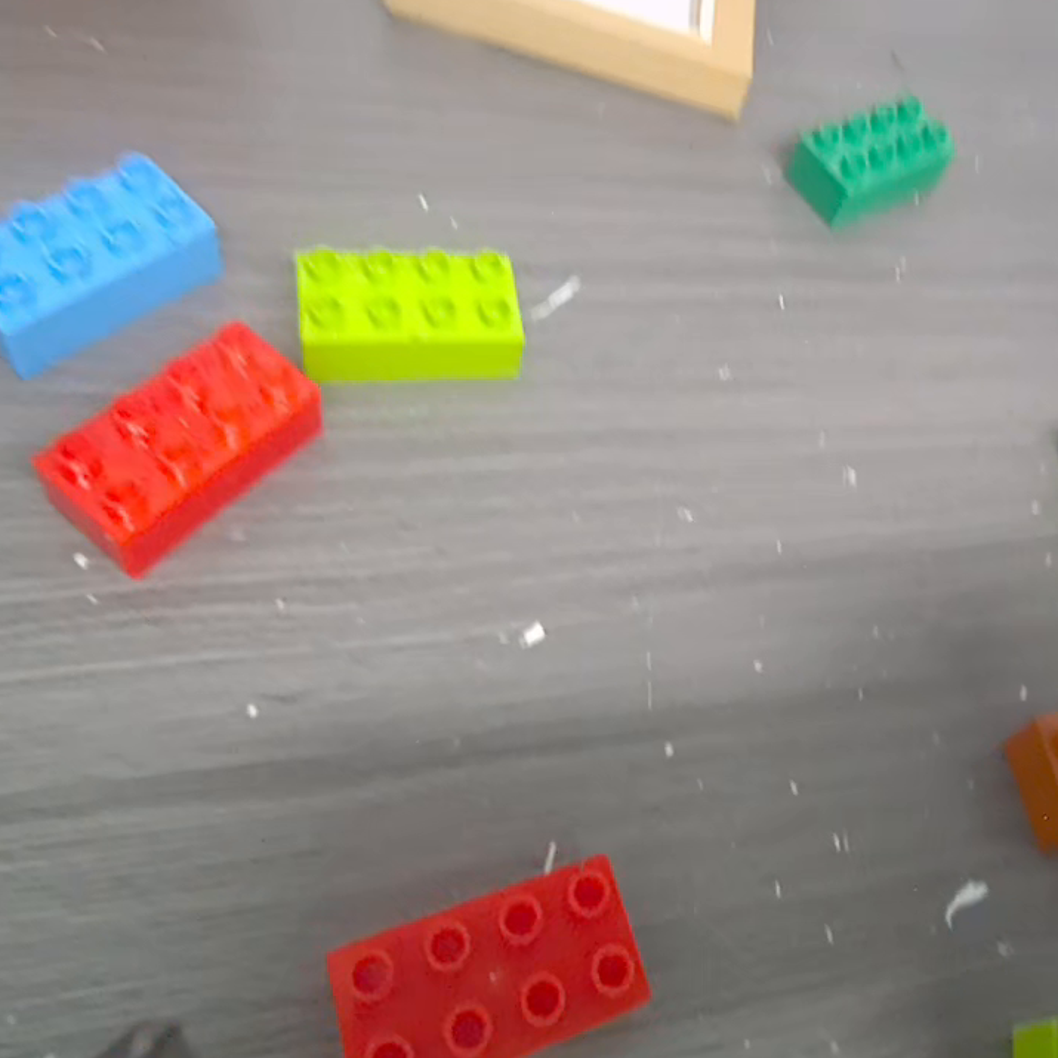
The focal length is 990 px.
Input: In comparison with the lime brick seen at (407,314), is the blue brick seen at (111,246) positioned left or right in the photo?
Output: Left.
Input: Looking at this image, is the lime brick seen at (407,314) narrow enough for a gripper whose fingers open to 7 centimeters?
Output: Yep.
